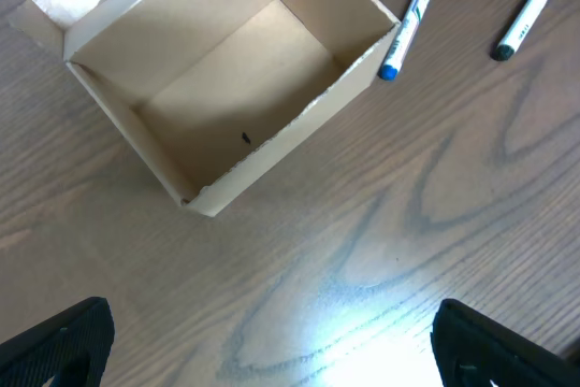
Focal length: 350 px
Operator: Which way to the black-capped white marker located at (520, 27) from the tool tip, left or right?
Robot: Confirmed: right.
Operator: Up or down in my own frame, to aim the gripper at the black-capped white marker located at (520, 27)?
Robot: Shift up.
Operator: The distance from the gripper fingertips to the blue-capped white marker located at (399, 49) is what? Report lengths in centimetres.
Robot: My estimate: 30.1 cm.
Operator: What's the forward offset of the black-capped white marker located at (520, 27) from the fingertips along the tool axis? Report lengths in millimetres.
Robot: Approx. 277 mm.
